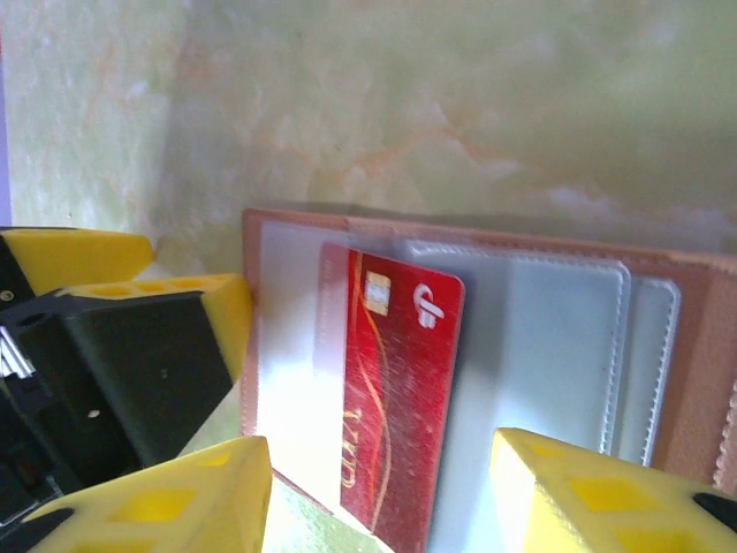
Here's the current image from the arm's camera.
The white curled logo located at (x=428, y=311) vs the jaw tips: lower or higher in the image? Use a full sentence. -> The white curled logo located at (x=428, y=311) is higher in the image.
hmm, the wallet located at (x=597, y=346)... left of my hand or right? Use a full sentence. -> Horizontally, the wallet located at (x=597, y=346) is offset from the gripper to the right.
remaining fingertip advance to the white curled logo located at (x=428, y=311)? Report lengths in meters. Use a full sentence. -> The approach-axis offset between the TCP and the white curled logo located at (x=428, y=311) is 0.039 m.
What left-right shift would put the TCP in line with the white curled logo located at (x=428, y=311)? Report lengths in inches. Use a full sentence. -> The sideways correction needed to align the end effector with the white curled logo located at (x=428, y=311) is 0.5 in right.
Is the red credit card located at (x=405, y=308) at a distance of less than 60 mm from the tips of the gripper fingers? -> Yep
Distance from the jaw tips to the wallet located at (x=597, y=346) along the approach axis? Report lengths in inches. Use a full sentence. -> Counting only the direction the gripper points, the wallet located at (x=597, y=346) is ahead of the jaw tips by 0.6 in.
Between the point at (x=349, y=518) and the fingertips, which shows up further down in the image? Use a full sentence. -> In the image, the point at (x=349, y=518) appears further down.
